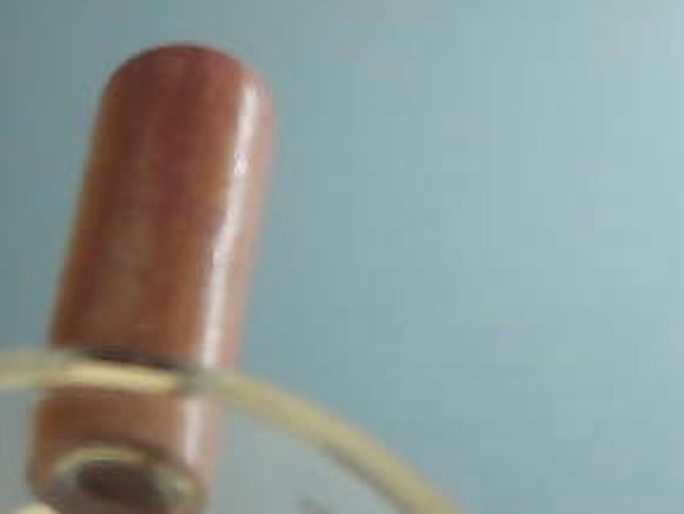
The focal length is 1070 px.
The scene depth at the brown cylinder at [157, 273] is 0.1 m.
The estimated depth of the spot at [628, 425] from the camera is 1.6 m.
From where the picture was taken, the spot at [39, 126] is about 2.0 m away.
The depth of the spot at [675, 259] is 1.7 m.
The vector from the spot at [178, 174] to the spot at [628, 425] has a length of 1.6 m.
